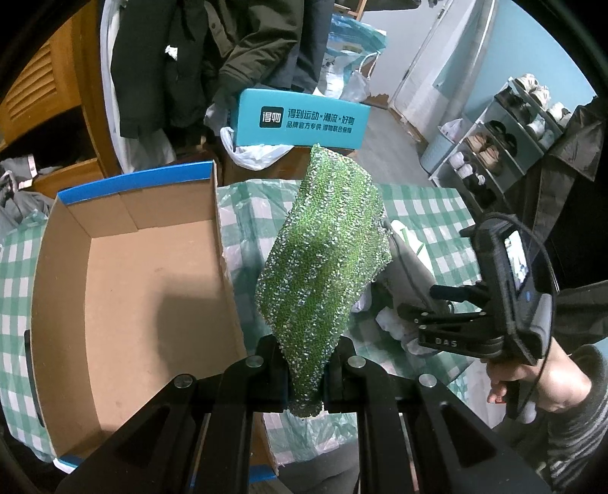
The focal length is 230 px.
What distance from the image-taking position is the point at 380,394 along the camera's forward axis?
59 millimetres

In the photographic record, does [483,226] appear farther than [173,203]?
No

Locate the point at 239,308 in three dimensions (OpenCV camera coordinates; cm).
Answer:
(-7.7, 6.4, 27.2)

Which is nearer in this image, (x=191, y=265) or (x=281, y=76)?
(x=191, y=265)

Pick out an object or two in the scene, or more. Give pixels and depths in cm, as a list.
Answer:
- open cardboard box [125, 274]: 25.0 cm
- green scouring cloth [323, 247]: 8.2 cm

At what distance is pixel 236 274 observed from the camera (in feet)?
0.95

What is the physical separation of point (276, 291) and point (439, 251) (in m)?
0.46

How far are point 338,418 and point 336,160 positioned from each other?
0.28 meters

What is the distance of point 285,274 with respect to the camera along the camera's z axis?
86 millimetres

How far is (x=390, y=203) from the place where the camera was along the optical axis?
44.0 centimetres

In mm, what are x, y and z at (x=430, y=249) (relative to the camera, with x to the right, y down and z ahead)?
(267, -13, 434)

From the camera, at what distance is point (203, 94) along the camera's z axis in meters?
0.42

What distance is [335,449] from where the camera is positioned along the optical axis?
0.21 metres

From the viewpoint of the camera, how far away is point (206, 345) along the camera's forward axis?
9.62 inches

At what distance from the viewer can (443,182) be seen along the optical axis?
119.7cm

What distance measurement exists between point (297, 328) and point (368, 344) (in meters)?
0.26

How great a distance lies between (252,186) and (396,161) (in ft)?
3.86

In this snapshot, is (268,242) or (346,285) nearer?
(346,285)
